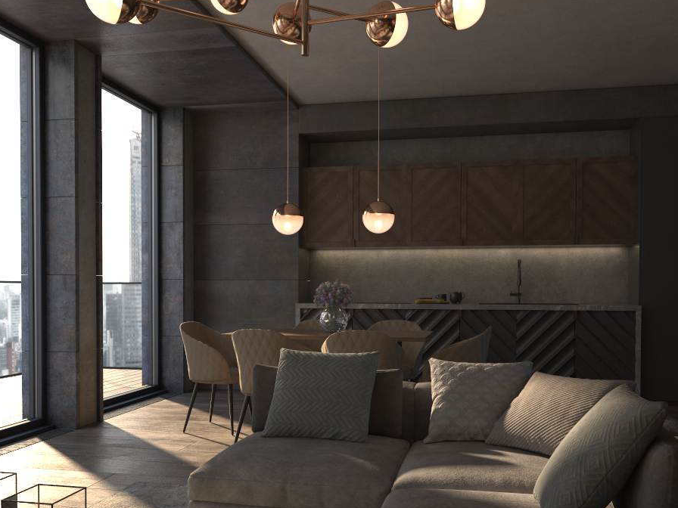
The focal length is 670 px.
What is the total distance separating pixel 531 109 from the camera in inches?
265

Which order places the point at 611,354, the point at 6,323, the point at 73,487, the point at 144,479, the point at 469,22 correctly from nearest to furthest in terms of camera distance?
the point at 73,487 → the point at 469,22 → the point at 144,479 → the point at 6,323 → the point at 611,354

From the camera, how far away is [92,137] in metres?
5.52

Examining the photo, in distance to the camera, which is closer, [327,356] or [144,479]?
[327,356]

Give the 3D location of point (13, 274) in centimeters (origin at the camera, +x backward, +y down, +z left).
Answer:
(-492, 15, 239)

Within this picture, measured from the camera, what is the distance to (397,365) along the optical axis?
4290 mm

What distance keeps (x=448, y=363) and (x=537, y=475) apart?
0.89 metres

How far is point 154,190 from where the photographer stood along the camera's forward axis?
7087 millimetres

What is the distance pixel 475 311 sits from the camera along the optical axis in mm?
6646

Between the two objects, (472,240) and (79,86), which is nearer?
(79,86)

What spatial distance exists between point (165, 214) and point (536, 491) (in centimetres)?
568

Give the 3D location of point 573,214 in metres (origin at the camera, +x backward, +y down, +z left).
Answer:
(-6.71, -0.39, -2.34)

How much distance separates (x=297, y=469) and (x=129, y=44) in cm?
398

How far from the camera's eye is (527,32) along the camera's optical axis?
5223 millimetres

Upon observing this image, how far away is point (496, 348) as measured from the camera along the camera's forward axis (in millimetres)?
6583

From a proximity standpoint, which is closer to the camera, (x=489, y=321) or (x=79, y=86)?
(x=79, y=86)

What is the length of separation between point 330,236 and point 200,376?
2.67 metres

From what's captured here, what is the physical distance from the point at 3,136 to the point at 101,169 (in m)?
0.85

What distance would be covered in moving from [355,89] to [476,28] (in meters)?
1.76

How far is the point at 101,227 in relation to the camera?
5.54m

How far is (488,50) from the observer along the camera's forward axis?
5.61 m

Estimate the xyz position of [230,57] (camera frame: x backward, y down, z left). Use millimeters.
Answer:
(-5647, -1614, 893)

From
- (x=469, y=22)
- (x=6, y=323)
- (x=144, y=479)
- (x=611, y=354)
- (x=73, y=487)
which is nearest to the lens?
(x=73, y=487)
